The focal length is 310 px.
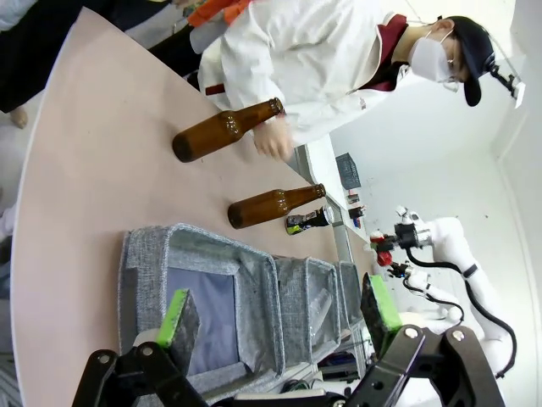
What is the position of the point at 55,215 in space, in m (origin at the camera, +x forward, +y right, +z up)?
(0.274, -0.234, -0.008)

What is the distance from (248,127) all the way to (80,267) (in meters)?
0.31

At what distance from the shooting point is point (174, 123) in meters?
0.51

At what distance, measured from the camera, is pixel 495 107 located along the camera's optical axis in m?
2.43

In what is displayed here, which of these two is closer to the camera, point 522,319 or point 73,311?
point 73,311

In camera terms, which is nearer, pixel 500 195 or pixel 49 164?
pixel 49 164

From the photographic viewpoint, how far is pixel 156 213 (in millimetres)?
424

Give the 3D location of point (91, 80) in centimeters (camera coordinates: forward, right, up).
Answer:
(35.3, -25.4, 18.0)

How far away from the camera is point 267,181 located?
2.670ft

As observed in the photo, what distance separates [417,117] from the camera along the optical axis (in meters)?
2.74

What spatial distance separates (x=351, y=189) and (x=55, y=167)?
239.2 cm

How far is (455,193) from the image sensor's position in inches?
127.28

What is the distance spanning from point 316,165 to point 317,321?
2.696ft

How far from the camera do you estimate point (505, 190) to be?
2.89 meters

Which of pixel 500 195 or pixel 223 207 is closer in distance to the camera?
pixel 223 207

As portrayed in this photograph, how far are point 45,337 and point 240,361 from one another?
0.34m

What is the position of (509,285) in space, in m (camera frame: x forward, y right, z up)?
(2.601, 2.645, -0.854)

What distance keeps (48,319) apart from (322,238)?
986mm

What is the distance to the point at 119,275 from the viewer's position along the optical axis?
1.061 ft

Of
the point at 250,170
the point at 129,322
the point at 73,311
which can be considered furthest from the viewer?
the point at 250,170

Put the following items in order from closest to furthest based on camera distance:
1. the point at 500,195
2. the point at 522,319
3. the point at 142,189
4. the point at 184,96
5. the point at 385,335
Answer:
the point at 385,335
the point at 142,189
the point at 184,96
the point at 522,319
the point at 500,195

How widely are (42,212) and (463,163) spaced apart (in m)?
4.01

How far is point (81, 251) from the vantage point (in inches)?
11.66
